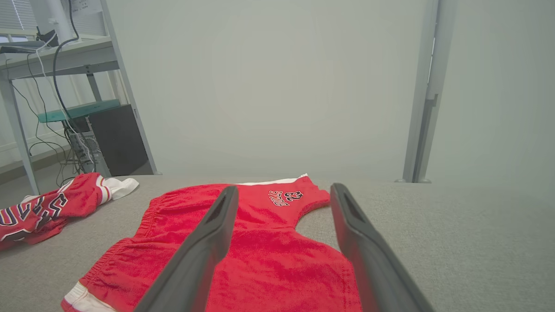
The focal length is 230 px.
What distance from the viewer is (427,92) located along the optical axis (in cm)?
62.7

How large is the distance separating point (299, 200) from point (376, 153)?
1.454 feet

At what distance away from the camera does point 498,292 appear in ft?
0.675

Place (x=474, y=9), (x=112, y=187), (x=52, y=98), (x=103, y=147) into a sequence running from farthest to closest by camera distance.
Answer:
(x=52, y=98) > (x=103, y=147) > (x=474, y=9) > (x=112, y=187)

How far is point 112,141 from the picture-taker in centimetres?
148.8

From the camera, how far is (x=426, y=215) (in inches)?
13.04

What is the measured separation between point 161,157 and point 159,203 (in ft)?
2.111

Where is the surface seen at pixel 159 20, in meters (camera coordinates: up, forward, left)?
(0.421, 0.738, 0.367)

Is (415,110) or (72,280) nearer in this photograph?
(72,280)

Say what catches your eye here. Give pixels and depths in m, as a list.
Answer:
- dark computer tower [114,139]: 1.508 m
- jersey [35,213]: 0.341 m
- shorts [263,246]: 0.280 m

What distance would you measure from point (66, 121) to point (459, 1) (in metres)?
1.713

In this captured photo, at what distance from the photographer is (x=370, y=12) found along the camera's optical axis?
1.971 ft

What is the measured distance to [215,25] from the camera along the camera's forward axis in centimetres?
70.4

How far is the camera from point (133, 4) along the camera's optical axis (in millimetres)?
740

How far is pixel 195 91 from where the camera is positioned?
2.596 ft

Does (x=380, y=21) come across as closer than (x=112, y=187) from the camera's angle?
No

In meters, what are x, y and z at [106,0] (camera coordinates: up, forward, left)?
(0.503, 0.757, 0.555)

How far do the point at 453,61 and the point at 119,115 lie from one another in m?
1.810
